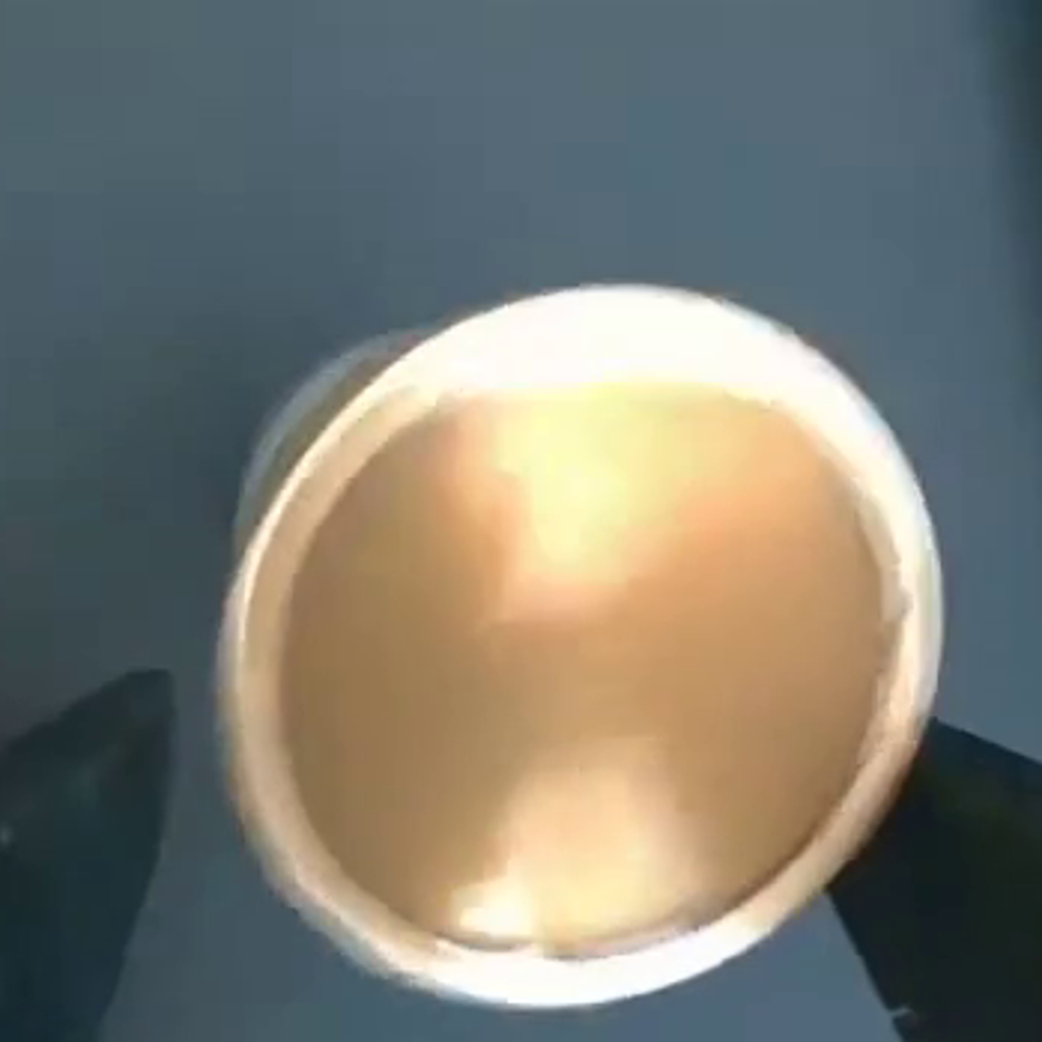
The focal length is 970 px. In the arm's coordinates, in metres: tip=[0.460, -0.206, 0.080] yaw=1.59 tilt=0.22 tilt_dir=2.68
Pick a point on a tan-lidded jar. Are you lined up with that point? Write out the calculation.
Tan-lidded jar: at (577, 673)
Going straight down, the gripper lands at: (484, 705)
Error right in the picture ≈ 0.003 m
Error up in the picture ≈ 0.012 m
Picture right, in the arm's axes = (cos(yaw), sin(yaw)) = (cos(1.59), sin(1.59)) = (-0.019, 1.000)
Picture up, in the arm's axes = (-sin(yaw), cos(yaw)) = (-1.000, -0.019)
Move = error right * picture right + error up * picture up = 0.003 * (-0.019, 1.000) + 0.012 * (-1.000, -0.019) = (-0.012, 0.003) m
Goal = tip + move = (0.460, -0.206) + (-0.012, 0.003) = (0.448, -0.203) m
Distance to move = sqrt((-0.012)^2 + 0.003^2) = 0.012 m
Lined up (within 0.02 m)? 0.012 < 0.02, so yes
